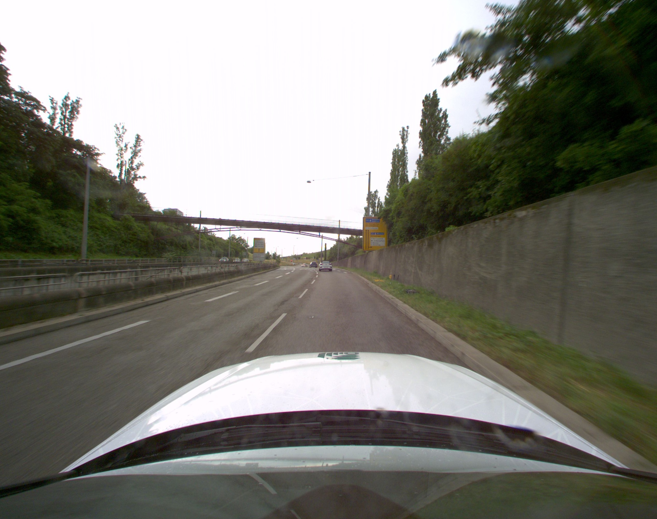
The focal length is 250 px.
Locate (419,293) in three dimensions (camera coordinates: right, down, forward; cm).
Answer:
(320, 118, 872)

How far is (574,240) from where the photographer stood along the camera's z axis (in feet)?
12.0

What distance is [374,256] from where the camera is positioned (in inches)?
924

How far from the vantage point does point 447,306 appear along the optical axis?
651 cm

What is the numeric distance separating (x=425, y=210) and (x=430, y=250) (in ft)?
12.6

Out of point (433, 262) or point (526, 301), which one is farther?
point (433, 262)

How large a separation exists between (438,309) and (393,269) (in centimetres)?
940

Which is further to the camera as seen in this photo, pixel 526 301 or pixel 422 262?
pixel 422 262

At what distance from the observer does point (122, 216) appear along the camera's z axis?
40231 mm

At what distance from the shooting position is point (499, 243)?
541 cm

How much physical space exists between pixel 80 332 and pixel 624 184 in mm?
9753

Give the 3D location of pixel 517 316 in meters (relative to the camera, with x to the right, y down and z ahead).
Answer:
(3.54, 1.04, 4.64)

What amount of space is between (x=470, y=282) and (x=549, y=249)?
2445 mm

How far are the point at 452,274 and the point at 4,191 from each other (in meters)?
36.3

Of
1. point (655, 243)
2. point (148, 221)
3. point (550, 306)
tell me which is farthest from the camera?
point (148, 221)

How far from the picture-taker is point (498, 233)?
548cm

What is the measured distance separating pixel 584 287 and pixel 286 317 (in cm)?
594

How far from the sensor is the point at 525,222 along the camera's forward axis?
4.71m

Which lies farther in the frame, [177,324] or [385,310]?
[385,310]

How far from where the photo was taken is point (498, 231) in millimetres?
5501

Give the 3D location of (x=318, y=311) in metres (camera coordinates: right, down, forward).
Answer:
(-0.29, 1.53, 7.59)

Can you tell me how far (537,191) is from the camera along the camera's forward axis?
665 centimetres

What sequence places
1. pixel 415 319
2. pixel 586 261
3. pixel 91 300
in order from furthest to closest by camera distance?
pixel 91 300 > pixel 415 319 > pixel 586 261
